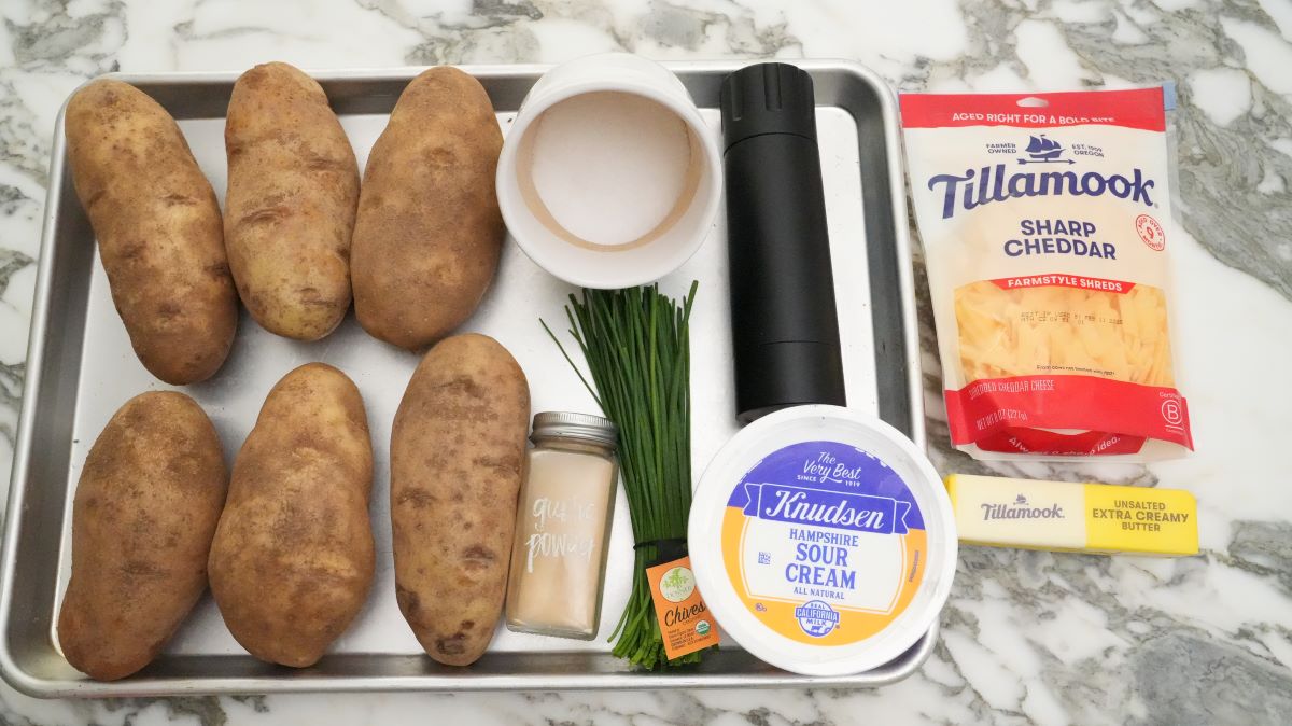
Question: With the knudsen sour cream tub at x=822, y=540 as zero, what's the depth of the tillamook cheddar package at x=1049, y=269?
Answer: About 3.2 in further away.

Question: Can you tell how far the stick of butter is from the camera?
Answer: Roughly 22.8 in.

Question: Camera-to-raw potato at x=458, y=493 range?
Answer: That's 20.6 in.

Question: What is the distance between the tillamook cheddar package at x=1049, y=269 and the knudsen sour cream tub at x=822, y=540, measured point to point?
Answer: Around 7.7 in, point to point.

